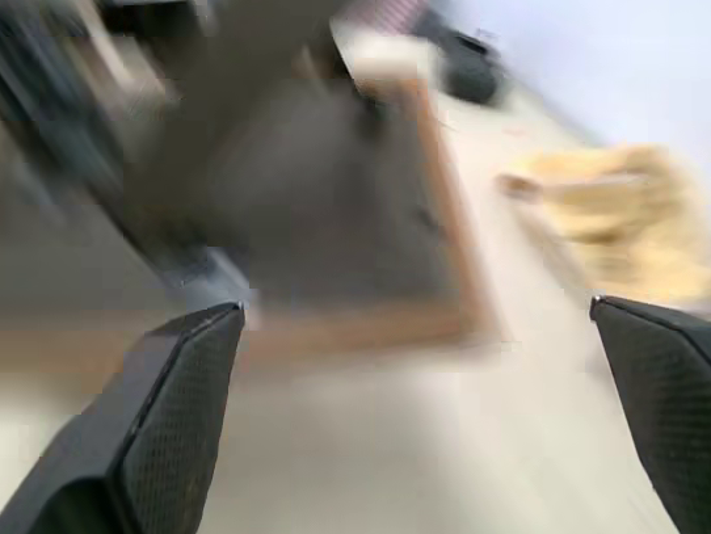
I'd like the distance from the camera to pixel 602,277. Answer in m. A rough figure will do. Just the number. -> 0.41
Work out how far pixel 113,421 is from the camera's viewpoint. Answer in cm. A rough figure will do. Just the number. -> 6
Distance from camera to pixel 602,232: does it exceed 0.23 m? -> yes
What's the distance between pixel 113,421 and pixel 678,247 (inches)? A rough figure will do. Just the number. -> 19
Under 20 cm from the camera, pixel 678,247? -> no
